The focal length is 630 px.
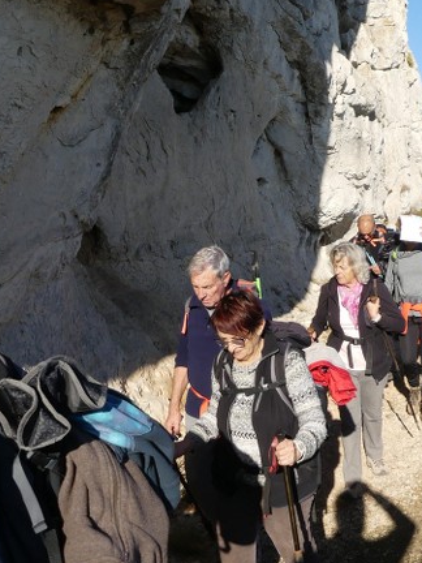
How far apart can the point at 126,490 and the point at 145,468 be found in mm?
203

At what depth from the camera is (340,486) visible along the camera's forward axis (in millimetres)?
5615

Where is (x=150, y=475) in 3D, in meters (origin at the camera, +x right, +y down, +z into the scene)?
(-0.21, 0.68, 2.34)

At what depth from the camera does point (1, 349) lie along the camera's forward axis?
18.5 ft

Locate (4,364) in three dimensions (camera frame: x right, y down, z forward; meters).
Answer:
(-0.65, 0.26, 2.08)

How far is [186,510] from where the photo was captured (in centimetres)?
514

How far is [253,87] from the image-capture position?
9676 millimetres

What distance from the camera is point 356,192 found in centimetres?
1317

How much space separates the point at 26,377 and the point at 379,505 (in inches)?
162

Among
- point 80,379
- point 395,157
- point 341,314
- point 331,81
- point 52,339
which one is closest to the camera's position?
point 80,379

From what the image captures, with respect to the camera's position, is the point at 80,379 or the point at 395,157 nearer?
the point at 80,379

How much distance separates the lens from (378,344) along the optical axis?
5.20 metres

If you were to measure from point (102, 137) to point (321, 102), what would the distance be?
650cm

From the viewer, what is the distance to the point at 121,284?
7.79m

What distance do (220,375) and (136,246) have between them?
474cm

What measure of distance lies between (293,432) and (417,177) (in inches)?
704

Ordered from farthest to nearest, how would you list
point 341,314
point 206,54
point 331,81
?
1. point 331,81
2. point 206,54
3. point 341,314

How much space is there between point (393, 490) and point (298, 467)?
97.3 inches

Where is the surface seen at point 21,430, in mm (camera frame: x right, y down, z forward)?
(-521, 407, 1830)

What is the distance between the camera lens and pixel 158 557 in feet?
7.19

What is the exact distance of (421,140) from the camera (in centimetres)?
2061

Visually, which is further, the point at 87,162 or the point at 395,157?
the point at 395,157

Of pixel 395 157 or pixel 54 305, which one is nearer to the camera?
pixel 54 305
